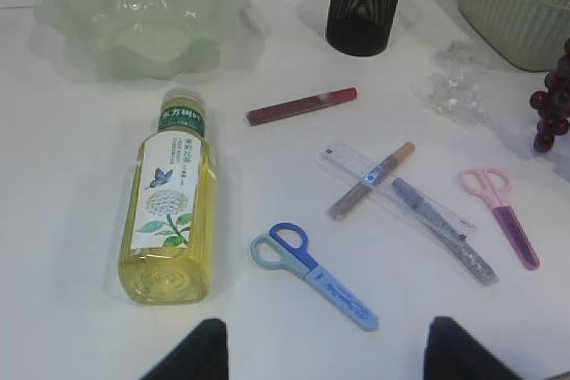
- Which way could the bottle at [165, 261] slide in the image and risk hitting the scissors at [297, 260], right or left?
= right
- To move the scissors onto the spot of the bottle at [165, 261] by the shortest path, which way does it go in the image, right or left?
= left
